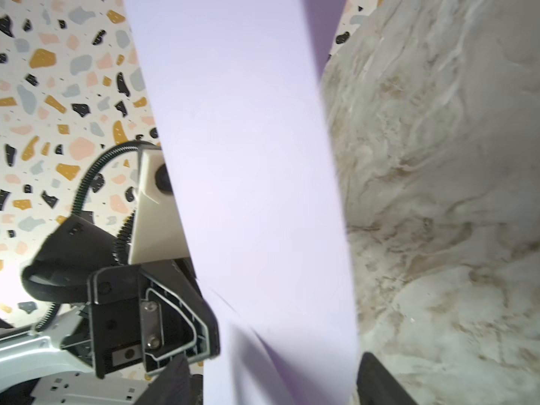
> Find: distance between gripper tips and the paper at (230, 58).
My estimate: 9.3 centimeters.
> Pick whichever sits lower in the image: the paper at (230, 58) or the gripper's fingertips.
In the image, the gripper's fingertips appear lower than the paper at (230, 58).
